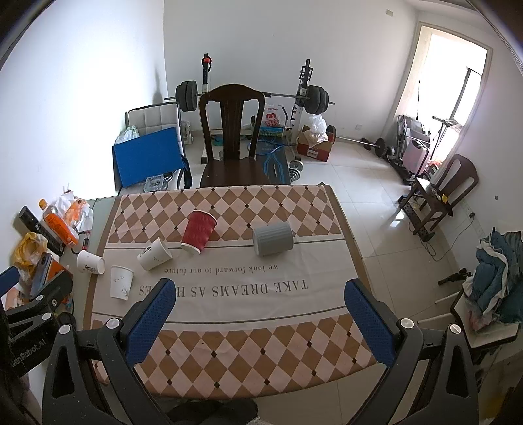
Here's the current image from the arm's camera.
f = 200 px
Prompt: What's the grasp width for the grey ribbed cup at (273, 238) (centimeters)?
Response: around 11.2 centimeters

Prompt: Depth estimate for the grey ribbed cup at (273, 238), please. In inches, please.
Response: around 21.7 inches

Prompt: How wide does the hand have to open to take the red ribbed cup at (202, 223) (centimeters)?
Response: around 7.4 centimeters

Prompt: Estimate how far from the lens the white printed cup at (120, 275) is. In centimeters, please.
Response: around 44.8 centimeters

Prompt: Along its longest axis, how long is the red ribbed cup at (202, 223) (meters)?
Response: around 0.124 meters

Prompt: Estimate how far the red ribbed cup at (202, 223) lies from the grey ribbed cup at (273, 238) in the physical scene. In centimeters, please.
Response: around 20.7 centimeters

